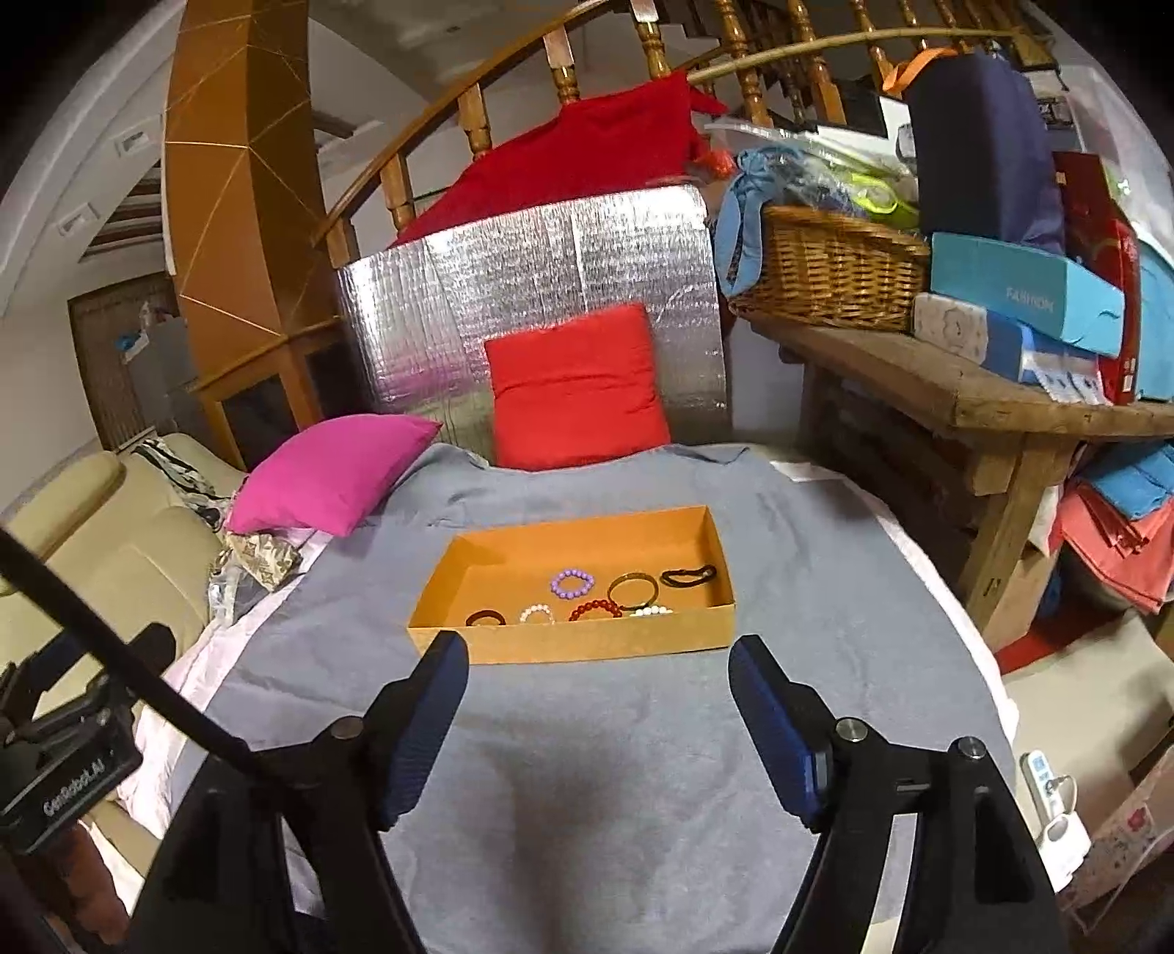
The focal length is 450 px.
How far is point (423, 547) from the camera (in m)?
0.742
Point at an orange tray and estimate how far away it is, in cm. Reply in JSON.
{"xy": [588, 646], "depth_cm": 46.2}
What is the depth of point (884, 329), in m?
0.613
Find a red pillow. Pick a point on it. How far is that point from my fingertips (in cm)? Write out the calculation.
Where the fingertips would meet: pixel (598, 641), depth ≈ 12.9 cm
Red pillow: pixel (574, 385), depth ≈ 102.1 cm
Ahead = object depth − fingertip depth = 102.1 − 12.9 = 89.2 cm
Right of the fingertips ≈ -4.6 cm
Down from the fingertips ≈ -34.3 cm
Total distance = √(ahead² + right² + down²) = √(89.2² + (-4.6)² + (-34.3)²) = 95.7 cm
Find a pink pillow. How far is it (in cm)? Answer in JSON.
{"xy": [332, 470], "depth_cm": 71.9}
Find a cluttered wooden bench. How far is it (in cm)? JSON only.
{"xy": [954, 381], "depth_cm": 36.8}
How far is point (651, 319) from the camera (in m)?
1.055
